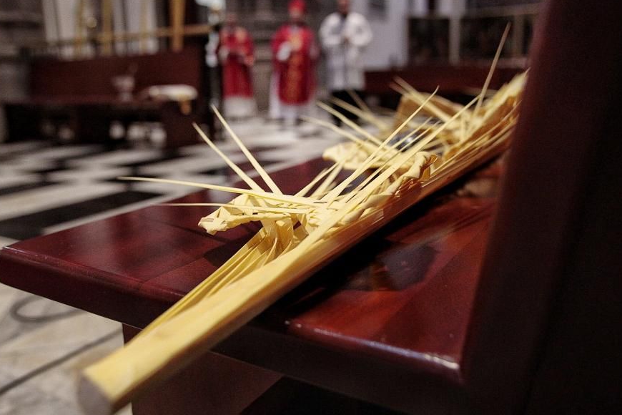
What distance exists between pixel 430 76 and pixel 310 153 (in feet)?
7.25

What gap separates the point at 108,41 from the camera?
5.97 m

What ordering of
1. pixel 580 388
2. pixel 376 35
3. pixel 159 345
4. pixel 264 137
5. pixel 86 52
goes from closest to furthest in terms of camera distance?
1. pixel 159 345
2. pixel 580 388
3. pixel 264 137
4. pixel 86 52
5. pixel 376 35

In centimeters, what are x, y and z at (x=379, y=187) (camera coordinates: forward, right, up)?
(47, 6, 2)

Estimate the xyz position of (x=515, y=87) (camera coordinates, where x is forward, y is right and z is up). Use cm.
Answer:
(88, 32, 19)

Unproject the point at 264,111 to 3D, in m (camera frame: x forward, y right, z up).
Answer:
(9.01, -0.75, 1.54)

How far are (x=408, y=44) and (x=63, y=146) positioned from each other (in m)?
7.95

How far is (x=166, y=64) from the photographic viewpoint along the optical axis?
535 cm

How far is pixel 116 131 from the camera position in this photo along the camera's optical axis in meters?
7.23

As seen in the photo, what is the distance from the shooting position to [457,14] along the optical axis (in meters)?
14.0

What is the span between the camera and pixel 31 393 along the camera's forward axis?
1069 mm

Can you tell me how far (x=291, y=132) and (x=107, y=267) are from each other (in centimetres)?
561

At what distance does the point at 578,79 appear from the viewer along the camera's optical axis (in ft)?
0.78

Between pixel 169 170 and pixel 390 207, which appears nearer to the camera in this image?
pixel 390 207

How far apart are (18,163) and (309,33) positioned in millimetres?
4328

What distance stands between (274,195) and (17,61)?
670 cm

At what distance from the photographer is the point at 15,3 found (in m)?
6.01

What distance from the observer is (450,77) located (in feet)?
18.5

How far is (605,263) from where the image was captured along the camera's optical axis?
0.28 metres

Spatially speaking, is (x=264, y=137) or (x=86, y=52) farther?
(x=86, y=52)

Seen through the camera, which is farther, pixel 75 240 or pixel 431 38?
pixel 431 38

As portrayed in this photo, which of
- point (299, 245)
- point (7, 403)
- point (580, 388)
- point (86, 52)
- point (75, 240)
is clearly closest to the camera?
point (580, 388)

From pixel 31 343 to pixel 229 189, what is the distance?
109cm
